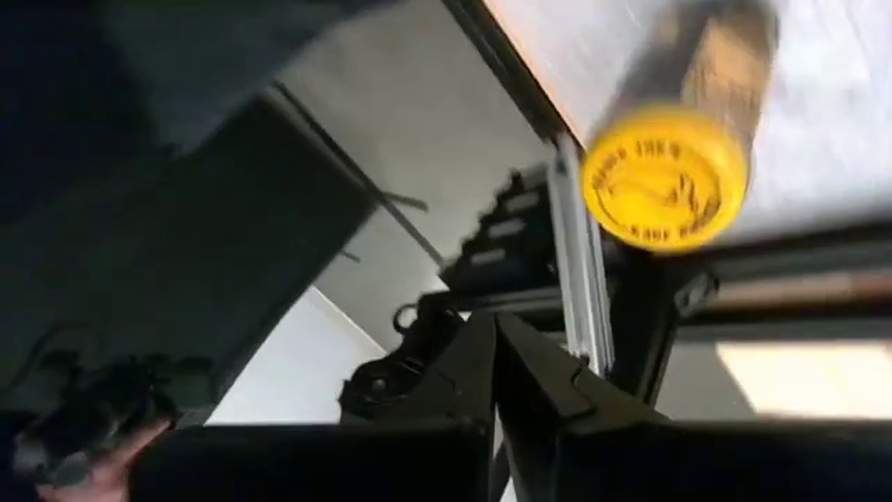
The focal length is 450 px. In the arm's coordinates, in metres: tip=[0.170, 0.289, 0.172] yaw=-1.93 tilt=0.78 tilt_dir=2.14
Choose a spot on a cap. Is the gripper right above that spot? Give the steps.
Cap: pixel (664, 166)
Spot straight below the gripper: (601, 156)
Gap right in the picture ≈ 0.019 m
Gap up in the picture ≈ 0.004 m
Picture right, in the arm's axes = (cos(yaw), sin(yaw)) = (cos(-1.93), sin(-1.93)) = (-0.352, -0.936)
Picture up, in the arm's axes = (-sin(yaw), cos(yaw)) = (0.936, -0.352)
Move = gap right × picture right + gap up × picture up = 0.019 × (-0.352, -0.936) + 0.004 × (0.936, -0.352) = (-0.003, -0.019) m
Goal = tip + move = (0.170, 0.289) + (-0.003, -0.019) = (0.167, 0.270) m
Length of the move = √((-0.003)² + (-0.019)²) = 0.019 m
Lined up (within 0.02 m)? 0.019 < 0.02, so yes
